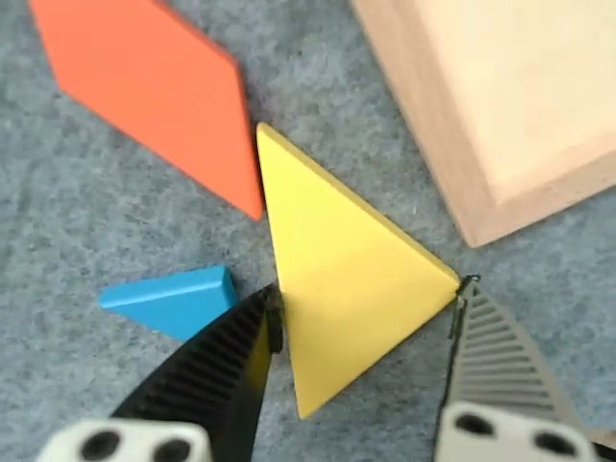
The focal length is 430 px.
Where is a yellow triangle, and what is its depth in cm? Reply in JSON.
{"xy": [362, 286], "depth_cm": 11.4}
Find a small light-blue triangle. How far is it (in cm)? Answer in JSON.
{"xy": [176, 305], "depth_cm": 11.3}
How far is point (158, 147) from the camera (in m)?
0.091
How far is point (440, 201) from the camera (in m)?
0.112
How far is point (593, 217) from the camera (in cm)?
11.6
